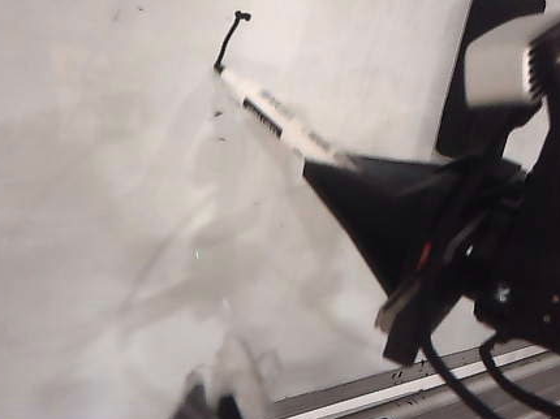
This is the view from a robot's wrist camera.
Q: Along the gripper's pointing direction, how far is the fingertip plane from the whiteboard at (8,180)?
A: 7.1 inches
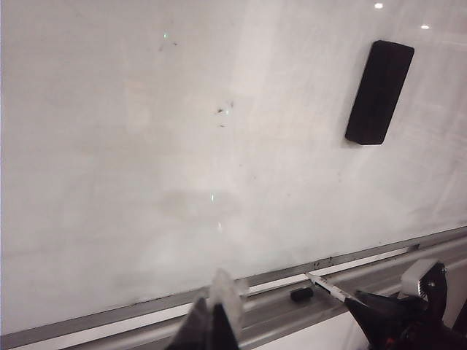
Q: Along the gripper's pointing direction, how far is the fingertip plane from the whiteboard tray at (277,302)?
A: 10.5 inches
